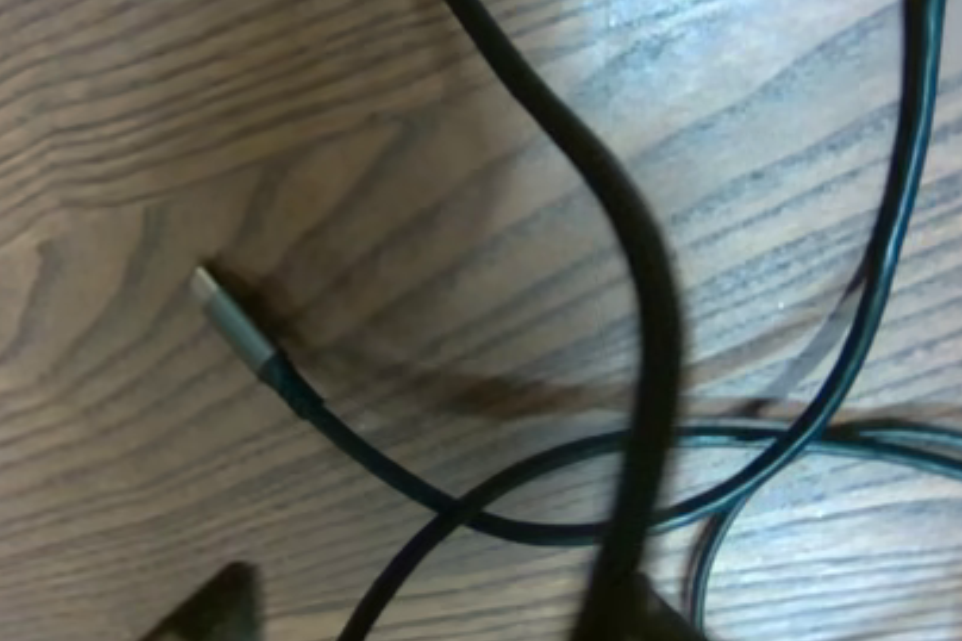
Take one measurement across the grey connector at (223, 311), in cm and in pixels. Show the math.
Actual size ≈ 2.7 cm
Endpoints: (193, 275), (265, 361)
Apparent size = sqrt((265 - 193)^2 + (361 - 275)^2) = 112 px
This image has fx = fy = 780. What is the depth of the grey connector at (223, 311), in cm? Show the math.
Distance from the camera = focal length * actual size / apparent size = 780 * 2.7 / 112 = 18.8 cm
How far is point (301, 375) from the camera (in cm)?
19.3
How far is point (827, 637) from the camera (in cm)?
20.8
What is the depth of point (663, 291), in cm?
17.4
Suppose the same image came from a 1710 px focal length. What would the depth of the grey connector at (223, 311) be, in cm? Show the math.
Distance from the camera = focal length * actual size / apparent size = 1710 * 2.7 / 112 = 41.2 cm
